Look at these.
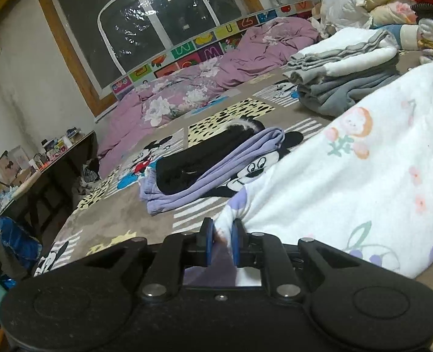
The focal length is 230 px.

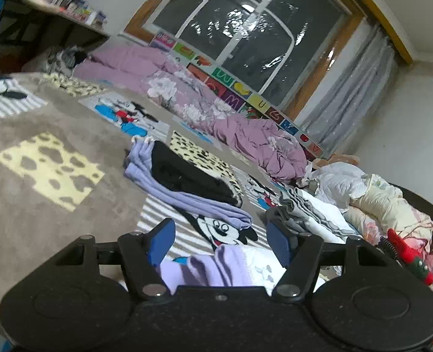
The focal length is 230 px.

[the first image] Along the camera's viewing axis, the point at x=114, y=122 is one hundred thirty-eight centimetres out.
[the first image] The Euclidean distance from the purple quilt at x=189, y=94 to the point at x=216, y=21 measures sixty-seven centimetres.
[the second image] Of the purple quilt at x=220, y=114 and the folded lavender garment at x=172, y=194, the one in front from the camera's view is the folded lavender garment.
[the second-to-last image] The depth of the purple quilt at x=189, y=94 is one hundred twenty centimetres.
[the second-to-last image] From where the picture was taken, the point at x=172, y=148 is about seventy-one centimetres away.
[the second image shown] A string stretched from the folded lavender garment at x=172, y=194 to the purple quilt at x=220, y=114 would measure one hundred seven centimetres.
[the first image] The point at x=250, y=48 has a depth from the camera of one hundred twenty-eight centimetres.
